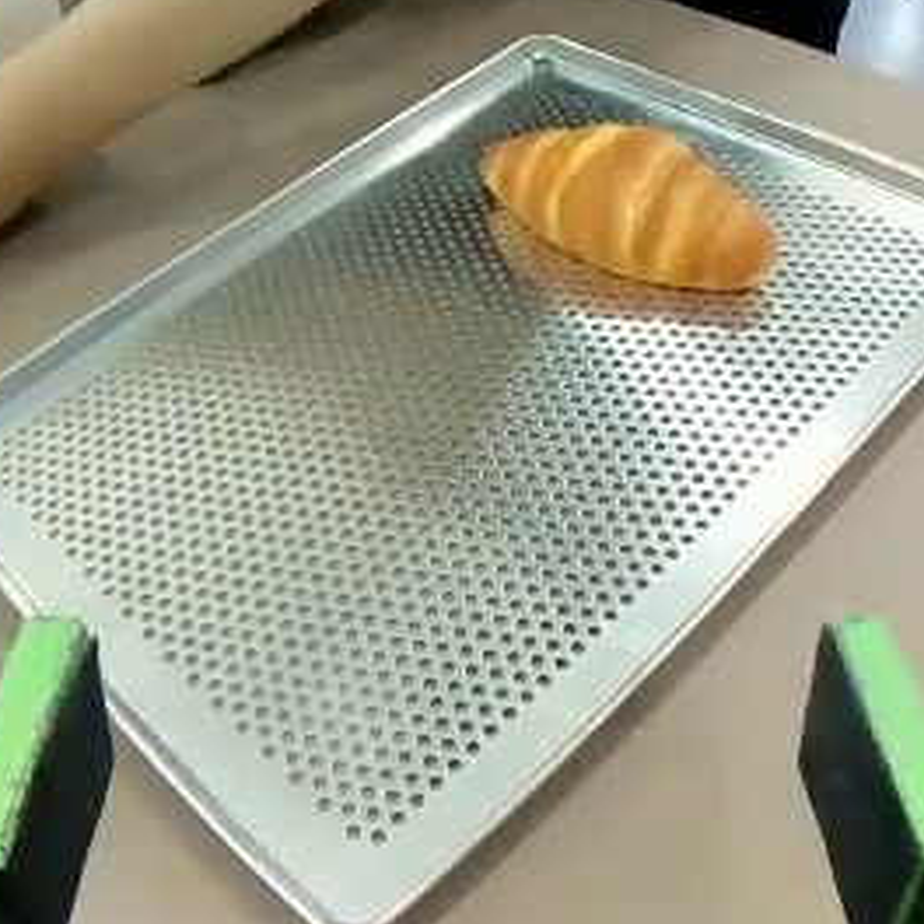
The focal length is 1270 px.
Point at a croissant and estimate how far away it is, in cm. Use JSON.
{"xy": [617, 197], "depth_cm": 52.0}
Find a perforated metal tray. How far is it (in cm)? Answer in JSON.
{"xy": [386, 484], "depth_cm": 47.0}
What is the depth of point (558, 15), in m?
0.73
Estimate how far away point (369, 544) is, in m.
0.45
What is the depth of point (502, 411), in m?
0.49
